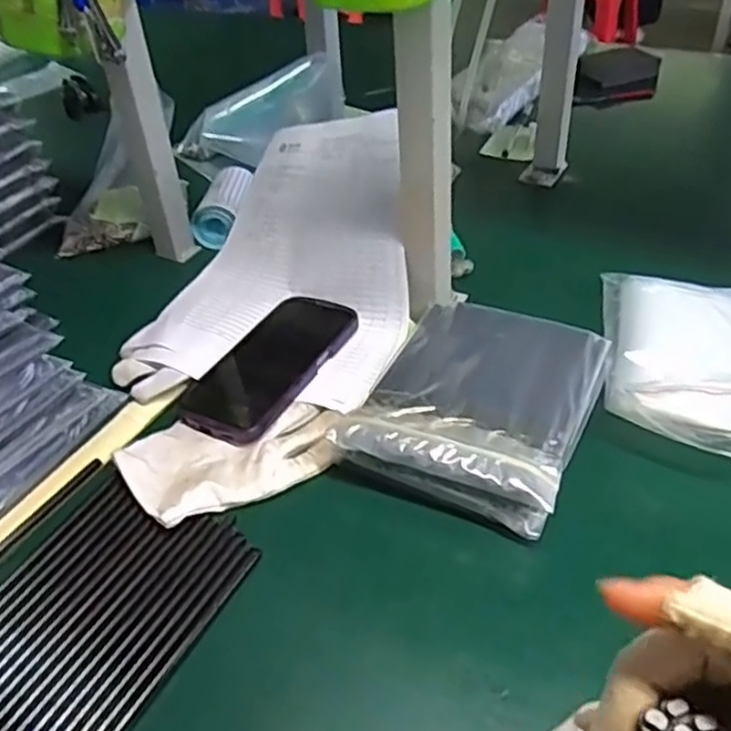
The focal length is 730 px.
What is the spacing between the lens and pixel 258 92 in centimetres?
92.1

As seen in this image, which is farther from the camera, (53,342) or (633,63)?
(633,63)

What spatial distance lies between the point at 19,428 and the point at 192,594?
184 millimetres

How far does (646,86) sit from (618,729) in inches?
42.92

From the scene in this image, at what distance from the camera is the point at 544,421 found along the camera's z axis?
19.34 inches

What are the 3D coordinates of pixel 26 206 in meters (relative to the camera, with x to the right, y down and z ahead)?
(-0.388, -0.182, 0.832)

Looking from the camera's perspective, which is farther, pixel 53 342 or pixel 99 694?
pixel 53 342

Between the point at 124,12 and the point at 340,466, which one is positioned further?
the point at 124,12

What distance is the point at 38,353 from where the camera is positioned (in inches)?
20.49

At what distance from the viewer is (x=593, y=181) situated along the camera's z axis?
87.2 cm

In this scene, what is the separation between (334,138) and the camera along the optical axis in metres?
0.725

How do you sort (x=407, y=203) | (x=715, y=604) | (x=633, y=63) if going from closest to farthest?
(x=715, y=604)
(x=407, y=203)
(x=633, y=63)

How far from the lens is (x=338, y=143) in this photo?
0.722 m

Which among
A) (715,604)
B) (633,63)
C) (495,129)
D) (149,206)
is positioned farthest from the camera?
(633,63)

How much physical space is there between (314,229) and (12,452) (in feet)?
1.126

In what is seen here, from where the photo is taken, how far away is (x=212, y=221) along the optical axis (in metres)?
0.802

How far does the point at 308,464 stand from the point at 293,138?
38.2 cm

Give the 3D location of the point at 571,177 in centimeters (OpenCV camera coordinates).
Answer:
(25.0, -22.8, 87.8)

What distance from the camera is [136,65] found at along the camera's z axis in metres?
0.657

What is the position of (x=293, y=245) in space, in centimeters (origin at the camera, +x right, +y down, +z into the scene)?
(-7.1, -11.9, 72.1)

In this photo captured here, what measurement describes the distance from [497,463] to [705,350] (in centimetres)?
21.6

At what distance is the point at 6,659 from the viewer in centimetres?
43.5

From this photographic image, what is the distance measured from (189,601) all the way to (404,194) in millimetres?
343
